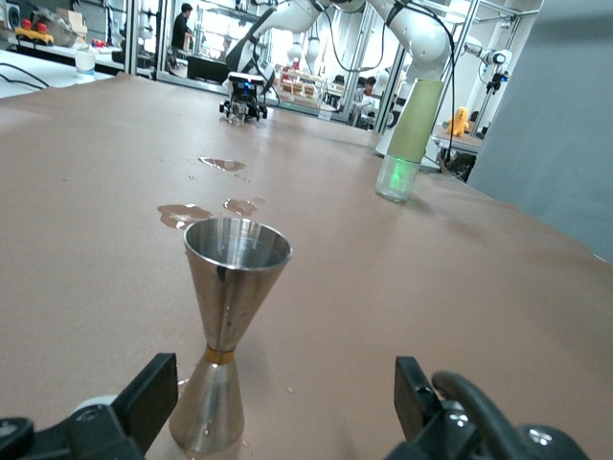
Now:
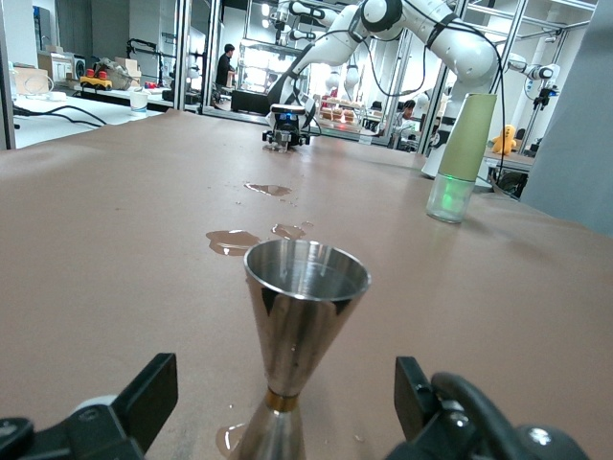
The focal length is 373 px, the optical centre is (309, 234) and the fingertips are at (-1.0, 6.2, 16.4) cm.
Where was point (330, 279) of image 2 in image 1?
[260, 251]
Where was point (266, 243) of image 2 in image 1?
[205, 222]
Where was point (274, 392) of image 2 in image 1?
[212, 348]
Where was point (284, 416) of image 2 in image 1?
[221, 368]
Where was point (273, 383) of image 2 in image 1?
[210, 341]
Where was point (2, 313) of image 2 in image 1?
out of view
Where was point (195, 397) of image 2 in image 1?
[144, 357]
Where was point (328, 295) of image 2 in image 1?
[257, 265]
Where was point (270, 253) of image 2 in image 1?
[208, 229]
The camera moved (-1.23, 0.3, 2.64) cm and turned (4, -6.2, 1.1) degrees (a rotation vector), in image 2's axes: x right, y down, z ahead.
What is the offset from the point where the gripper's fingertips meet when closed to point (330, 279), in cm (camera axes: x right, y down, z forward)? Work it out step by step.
Same point in image 1: (260, 251)
Lens distortion: small
With the camera's turn undone = (260, 251) rotated by (-4, 6.2, -1.1) degrees = (301, 278)
Disparity in x = 301 - 330 = -29 px
Pixels from centre = 301 - 309 = -8 px
Depth = (focal length * move right - pixels from centre * move ahead) / disparity = (373 * (-1.23) - (-8) * 2.64) / (-29) = (-458.79 - (-21.12)) / (-29) = -437.67 / (-29) = 15.1 cm
Right of the camera = (x - centre x) * depth / focal length = (330 - 309) * 15.1 / 373 = 0.9 cm
Down from the camera = (y - centre y) * depth / focal length = (279 - 234) * 15.1 / 373 = 1.8 cm
Offset = (right, down, depth) - fingertips = (0.9, 1.8, 15.1) - (-1.0, 6.2, 16.4) = (1.9, -4.4, -1.3) cm
Between the fingers? no
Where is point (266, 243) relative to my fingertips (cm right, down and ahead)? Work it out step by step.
Same point in image 1: (205, 222)
Lens distortion: small
With the camera's turn undone = (205, 222) rotated by (-4, 6.2, -1.1) degrees = (247, 250)
Disparity in x = 247 - 266 = -19 px
Pixels from centre = 247 - 309 = -62 px
Depth = (focal length * move right - pixels from centre * move ahead) / disparity = (373 * (-1.23) - (-62) * 2.64) / (-19) = (-458.79 - (-163.68)) / (-19) = -295.11 / (-19) = 15.5 cm
Right of the camera = (x - centre x) * depth / focal length = (266 - 309) * 15.5 / 373 = -1.8 cm
Down from the camera = (y - centre y) * depth / focal length = (243 - 234) * 15.5 / 373 = 0.4 cm
Offset = (right, down, depth) - fingertips = (-1.8, 0.4, 15.5) - (-1.0, 6.2, 16.4) = (-0.8, -5.8, -0.9) cm
Between the fingers? no
